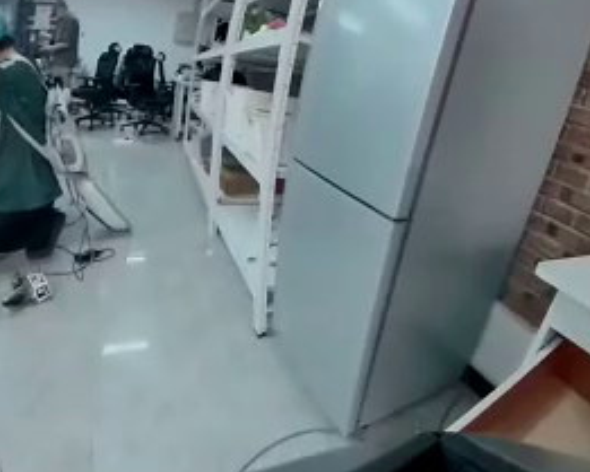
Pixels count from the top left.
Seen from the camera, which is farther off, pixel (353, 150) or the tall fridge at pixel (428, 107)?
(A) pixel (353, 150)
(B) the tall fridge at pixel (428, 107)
A
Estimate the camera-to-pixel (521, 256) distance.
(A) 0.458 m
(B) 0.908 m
B
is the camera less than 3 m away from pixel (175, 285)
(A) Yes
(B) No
A
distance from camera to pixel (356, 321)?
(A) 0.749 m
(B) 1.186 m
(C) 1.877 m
A
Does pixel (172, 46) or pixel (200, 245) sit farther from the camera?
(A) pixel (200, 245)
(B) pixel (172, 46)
B
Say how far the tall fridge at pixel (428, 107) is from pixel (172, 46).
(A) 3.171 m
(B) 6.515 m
B
